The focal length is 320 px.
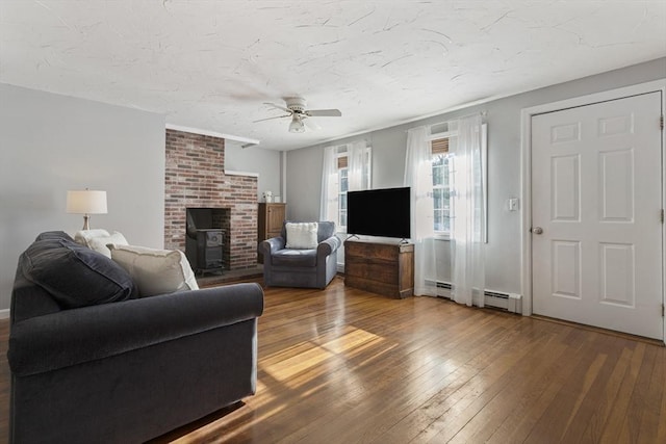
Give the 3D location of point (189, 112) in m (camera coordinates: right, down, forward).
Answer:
(-1.93, -1.48, 4.38)

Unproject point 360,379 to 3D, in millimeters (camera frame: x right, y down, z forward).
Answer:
(182, 1038, 2139)

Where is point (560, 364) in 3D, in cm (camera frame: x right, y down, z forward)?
(165, 104, 236)

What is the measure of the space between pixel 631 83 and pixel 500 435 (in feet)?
10.6

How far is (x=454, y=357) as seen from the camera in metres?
2.48

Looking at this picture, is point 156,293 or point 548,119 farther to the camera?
point 548,119

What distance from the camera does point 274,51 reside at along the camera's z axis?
270 centimetres

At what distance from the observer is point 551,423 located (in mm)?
1691

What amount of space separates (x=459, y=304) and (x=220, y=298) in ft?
10.4

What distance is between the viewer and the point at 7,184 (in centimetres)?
338

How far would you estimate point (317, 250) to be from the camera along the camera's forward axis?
15.4 ft

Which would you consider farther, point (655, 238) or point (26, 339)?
point (655, 238)

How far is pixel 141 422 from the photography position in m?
1.45

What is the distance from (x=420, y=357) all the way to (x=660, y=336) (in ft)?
7.12

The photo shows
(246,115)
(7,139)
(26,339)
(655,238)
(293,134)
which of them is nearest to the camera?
(26,339)

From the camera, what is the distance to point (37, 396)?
1.22m

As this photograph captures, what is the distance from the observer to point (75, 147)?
12.3 feet

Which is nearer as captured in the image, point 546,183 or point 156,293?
point 156,293

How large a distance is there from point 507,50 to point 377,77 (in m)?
1.14

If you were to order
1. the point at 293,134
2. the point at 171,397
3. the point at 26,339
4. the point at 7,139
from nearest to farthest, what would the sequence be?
the point at 26,339 < the point at 171,397 < the point at 7,139 < the point at 293,134

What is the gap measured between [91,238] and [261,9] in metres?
2.14

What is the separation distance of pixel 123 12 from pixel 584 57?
3.63m

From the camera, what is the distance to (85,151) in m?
3.82
